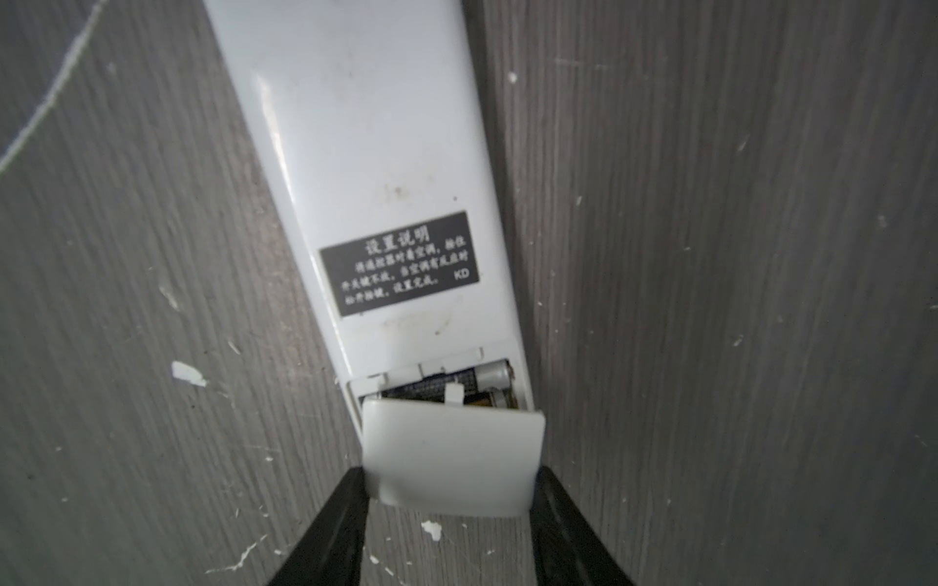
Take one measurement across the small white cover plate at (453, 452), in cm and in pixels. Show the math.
Actual size ≈ 4.6 cm
Edges: (362, 452), (539, 466)
Size in pixels = √((539 - 362)² + (466 - 452)²) = 178 px
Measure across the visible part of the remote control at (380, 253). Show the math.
Actual size ≈ 5.1 cm
Edges: (299, 270), (501, 229)
Size in pixels = √((501 - 299)² + (270 - 229)²) = 206 px
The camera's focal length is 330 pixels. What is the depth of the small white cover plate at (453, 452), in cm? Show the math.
Distance = focal length × actual size / size in pixels = 330 × 4.6 / 178 = 8.5 cm
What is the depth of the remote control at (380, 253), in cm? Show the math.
Distance = focal length × actual size / size in pixels = 330 × 5.1 / 206 = 8.2 cm
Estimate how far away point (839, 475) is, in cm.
13.6
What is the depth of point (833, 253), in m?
0.107
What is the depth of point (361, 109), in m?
0.074
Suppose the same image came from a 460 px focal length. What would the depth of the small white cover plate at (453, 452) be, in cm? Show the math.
Distance = focal length × actual size / size in pixels = 460 × 4.6 / 178 = 11.9 cm
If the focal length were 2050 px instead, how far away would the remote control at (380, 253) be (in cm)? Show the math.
Distance = focal length × actual size / size in pixels = 2050 × 5.1 / 206 = 50.8 cm
